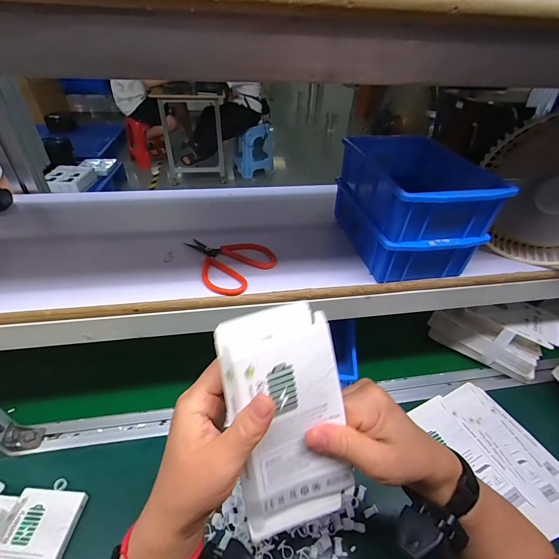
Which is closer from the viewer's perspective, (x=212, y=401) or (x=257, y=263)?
(x=212, y=401)

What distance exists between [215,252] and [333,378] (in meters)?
0.25

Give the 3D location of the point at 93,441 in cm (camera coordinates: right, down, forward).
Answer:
(-26.7, 23.3, 44.8)

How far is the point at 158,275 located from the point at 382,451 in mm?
316

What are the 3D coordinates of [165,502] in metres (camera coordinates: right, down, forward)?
(-0.073, 0.144, 0.201)

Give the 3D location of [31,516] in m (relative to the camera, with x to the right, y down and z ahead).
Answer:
(-0.292, 0.279, 0.368)

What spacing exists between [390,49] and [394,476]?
1.045 feet

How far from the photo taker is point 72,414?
0.53 meters

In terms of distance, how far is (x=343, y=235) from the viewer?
0.48 metres

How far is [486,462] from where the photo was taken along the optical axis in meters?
0.43

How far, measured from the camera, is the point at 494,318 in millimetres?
536

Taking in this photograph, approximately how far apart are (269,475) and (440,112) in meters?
1.00

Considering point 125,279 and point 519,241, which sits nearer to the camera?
point 125,279

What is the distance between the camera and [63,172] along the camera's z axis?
2225 mm

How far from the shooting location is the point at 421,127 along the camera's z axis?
3.270 ft

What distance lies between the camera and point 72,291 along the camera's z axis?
0.37m

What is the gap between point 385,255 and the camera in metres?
0.37

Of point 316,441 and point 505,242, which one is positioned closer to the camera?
point 316,441

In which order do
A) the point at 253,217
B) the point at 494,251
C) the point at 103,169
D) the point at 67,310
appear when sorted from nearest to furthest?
the point at 67,310, the point at 494,251, the point at 253,217, the point at 103,169

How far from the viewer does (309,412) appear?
233 millimetres

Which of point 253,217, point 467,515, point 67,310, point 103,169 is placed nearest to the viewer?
point 467,515

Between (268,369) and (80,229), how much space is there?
48.9 cm

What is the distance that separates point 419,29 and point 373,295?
0.27 metres
